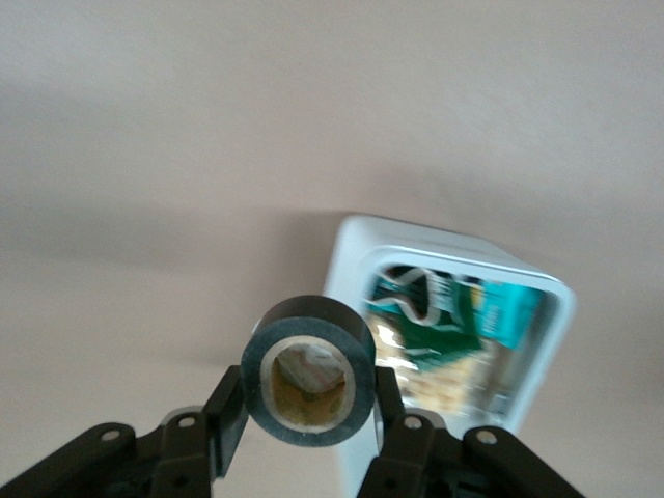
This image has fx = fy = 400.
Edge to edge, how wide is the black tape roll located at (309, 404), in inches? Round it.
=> 2 in
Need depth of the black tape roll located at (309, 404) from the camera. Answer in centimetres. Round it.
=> 15 cm
